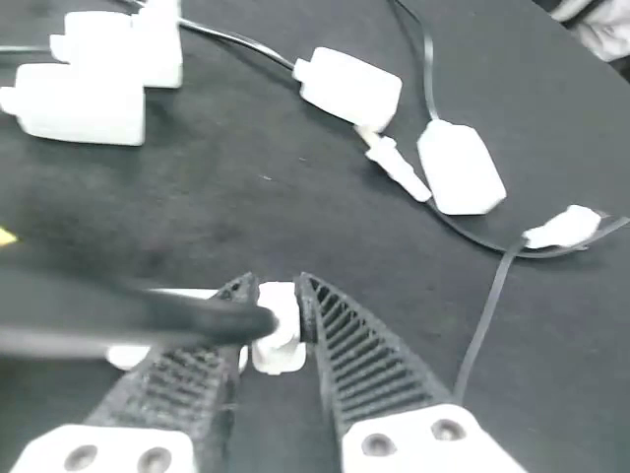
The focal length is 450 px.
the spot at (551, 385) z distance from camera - 22.2 centimetres
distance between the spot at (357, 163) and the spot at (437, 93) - 8.5 centimetres
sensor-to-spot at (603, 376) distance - 23.2 centimetres
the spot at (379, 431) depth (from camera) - 7.7 centimetres
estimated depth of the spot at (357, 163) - 24.8 centimetres
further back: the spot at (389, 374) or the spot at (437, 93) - the spot at (437, 93)
